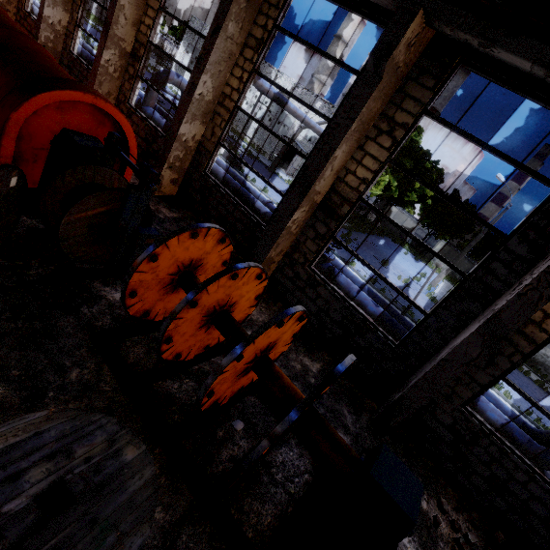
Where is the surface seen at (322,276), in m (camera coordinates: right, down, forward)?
(1.18, 0.06, 7.72)

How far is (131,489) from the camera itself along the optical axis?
2.68 m

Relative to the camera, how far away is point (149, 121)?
420 inches

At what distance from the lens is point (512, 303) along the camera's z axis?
5.06 m

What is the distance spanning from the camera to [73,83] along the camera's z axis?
585 centimetres

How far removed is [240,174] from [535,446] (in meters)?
19.6

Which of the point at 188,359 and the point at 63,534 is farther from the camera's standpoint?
the point at 188,359

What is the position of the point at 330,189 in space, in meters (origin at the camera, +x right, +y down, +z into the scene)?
(1.31, -2.02, 7.44)

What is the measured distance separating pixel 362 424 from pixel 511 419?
6279mm

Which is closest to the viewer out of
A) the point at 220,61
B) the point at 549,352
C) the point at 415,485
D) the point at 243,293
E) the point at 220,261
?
the point at 415,485

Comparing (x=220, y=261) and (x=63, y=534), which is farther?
(x=220, y=261)

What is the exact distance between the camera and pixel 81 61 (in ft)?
40.8

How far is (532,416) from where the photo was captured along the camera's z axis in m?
14.4

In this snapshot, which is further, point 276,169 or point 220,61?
point 276,169

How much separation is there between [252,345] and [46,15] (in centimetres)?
1594

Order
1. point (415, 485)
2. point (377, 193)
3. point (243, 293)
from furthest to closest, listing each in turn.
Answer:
point (377, 193) > point (243, 293) > point (415, 485)

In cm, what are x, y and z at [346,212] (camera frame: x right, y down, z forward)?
(167, -146, 728)

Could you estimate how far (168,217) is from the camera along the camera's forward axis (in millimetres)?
9007

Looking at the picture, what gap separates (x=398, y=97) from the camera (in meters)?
6.52

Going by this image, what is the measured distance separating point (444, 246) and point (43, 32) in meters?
44.9

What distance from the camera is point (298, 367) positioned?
6.69m

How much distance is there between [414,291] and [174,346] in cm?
2131

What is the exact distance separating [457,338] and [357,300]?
15.2ft
